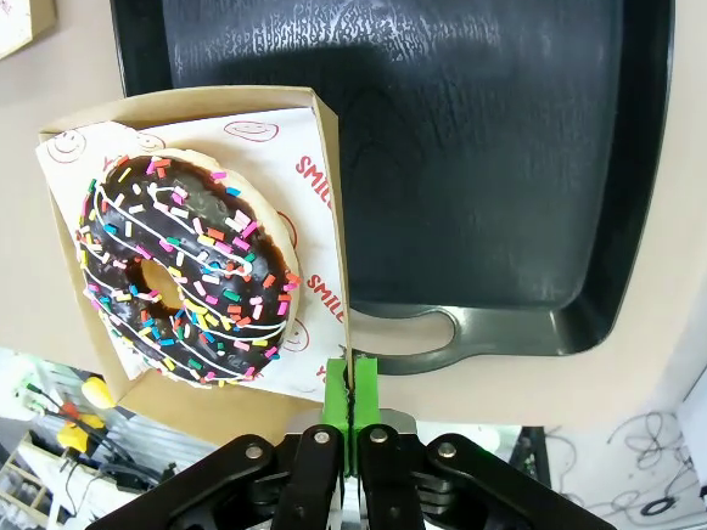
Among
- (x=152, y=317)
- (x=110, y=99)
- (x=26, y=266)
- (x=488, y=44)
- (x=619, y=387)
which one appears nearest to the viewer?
(x=152, y=317)

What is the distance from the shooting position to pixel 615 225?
0.220 m

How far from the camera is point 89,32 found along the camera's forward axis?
21.8cm

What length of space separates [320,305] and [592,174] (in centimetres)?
16.8

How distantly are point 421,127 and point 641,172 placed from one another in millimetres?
120

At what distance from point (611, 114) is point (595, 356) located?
17.8cm

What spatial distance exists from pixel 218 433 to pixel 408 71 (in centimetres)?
19.9

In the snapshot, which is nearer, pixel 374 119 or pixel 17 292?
pixel 374 119

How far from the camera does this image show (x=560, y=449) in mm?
1610

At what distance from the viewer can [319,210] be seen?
140mm

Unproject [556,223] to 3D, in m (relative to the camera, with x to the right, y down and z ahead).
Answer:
(0.117, -0.024, 0.236)

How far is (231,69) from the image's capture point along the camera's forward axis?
21.9cm

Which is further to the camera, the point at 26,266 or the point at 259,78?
the point at 26,266

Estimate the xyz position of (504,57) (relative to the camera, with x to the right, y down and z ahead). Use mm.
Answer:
(75, -103, 194)

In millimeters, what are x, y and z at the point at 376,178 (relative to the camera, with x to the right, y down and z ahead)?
(13, -48, 241)

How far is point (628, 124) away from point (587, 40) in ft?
0.159

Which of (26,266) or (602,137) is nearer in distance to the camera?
(602,137)

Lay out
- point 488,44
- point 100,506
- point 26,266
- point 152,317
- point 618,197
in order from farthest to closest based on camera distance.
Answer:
point 100,506 → point 26,266 → point 618,197 → point 488,44 → point 152,317

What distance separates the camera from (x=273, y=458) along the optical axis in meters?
0.096

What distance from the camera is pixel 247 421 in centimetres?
19.4

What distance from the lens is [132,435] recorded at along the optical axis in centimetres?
73.5

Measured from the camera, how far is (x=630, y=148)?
195mm

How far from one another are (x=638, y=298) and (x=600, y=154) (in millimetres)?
111
